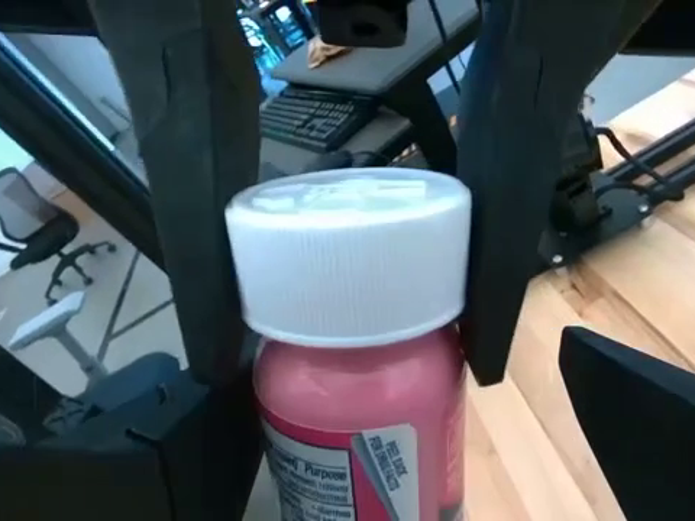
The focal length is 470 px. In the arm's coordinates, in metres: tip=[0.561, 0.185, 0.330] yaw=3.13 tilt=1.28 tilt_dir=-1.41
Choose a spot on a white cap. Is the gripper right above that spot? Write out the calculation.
White cap: at (351, 246)
Where the gripper would land: (427, 342)
Error right in the image ≈ 0.010 m (measured parallel to the ground, though from here the point appears left of the landing spot)
Error up in the image ≈ -0.023 m (measured parallel to the ground, though from here the point appears above the landing spot)
Image right, in the arm's axes = (cos(yaw), sin(yaw)) = (cos(3.13), sin(3.13)) = (-1.000, 0.012)
Image up, in the arm's axes = (-sin(yaw), cos(yaw)) = (-0.012, -1.000)
Move = error right × image right + error up × image up = 0.010 × (-1.000, 0.012) + (-0.023) × (-0.012, -1.000) = (-0.010, 0.023) m
New position = tip + move = (0.561, 0.185) + (-0.010, 0.023) = (0.551, 0.208) m
Length of the move = √((-0.010)² + 0.023²) = 0.025 m
Lined up (within 0.02 m)? 0.025 ≥ 0.02, so no
